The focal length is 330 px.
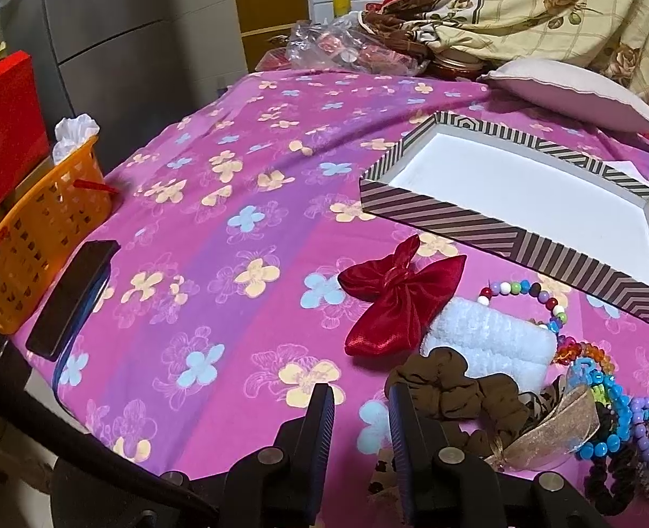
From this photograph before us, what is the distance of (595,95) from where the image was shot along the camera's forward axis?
0.389m

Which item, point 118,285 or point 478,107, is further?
point 478,107

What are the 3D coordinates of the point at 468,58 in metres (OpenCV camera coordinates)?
(0.378, -0.600, 0.739)

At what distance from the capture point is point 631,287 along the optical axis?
0.179 metres

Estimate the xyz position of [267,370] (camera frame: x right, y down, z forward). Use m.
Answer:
(-0.040, 0.071, 0.214)

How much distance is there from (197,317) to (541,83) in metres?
0.625

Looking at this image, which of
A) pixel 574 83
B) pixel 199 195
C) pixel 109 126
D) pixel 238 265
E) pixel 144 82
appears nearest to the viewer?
pixel 238 265

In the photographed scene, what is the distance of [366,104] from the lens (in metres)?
0.564

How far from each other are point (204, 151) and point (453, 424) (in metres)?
0.523

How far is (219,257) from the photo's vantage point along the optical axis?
0.994 ft

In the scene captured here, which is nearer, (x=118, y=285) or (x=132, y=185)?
(x=118, y=285)

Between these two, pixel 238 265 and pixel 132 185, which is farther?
pixel 132 185

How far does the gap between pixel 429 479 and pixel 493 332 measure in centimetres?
12.1

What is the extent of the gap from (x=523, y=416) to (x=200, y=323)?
0.236 m

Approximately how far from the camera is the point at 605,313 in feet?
0.657

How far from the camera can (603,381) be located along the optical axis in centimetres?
15.0

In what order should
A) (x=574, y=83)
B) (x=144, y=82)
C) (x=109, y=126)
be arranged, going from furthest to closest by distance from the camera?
(x=144, y=82) > (x=109, y=126) > (x=574, y=83)

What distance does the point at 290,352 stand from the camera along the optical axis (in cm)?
22.2

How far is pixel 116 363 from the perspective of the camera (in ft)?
0.769

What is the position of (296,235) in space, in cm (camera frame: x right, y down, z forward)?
(-2.7, -2.7, 30.8)

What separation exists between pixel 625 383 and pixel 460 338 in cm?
15.4

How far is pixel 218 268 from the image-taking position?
0.959ft

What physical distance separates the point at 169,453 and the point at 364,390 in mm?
140
